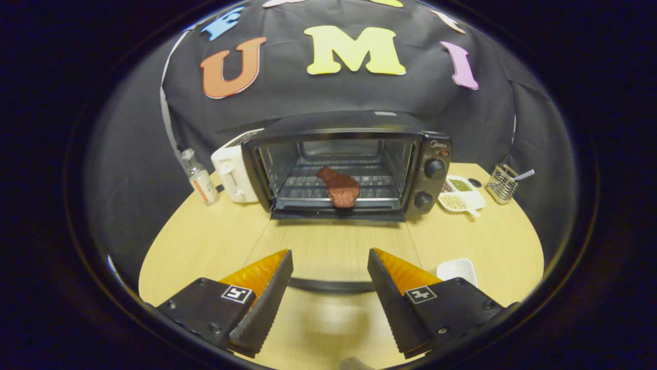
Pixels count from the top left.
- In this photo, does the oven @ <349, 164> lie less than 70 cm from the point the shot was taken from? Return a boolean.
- True
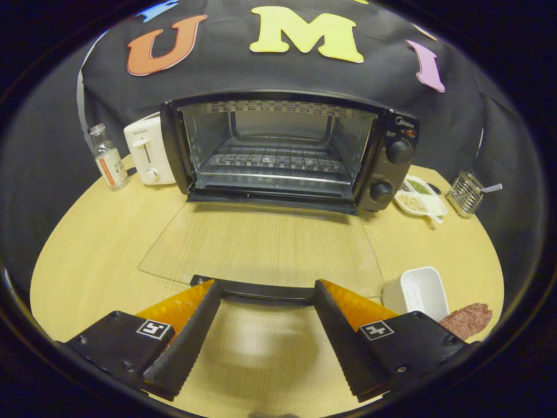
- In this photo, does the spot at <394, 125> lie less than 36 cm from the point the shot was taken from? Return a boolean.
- True
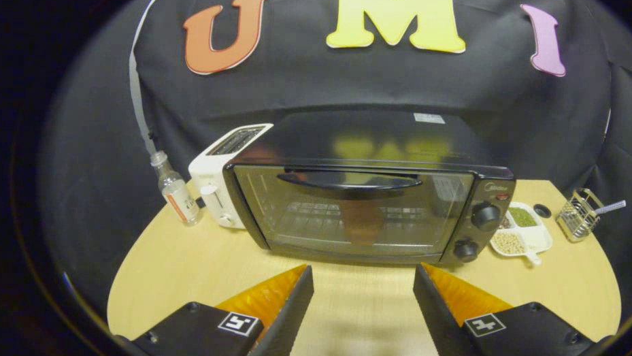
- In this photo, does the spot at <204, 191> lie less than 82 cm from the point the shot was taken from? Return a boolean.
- True
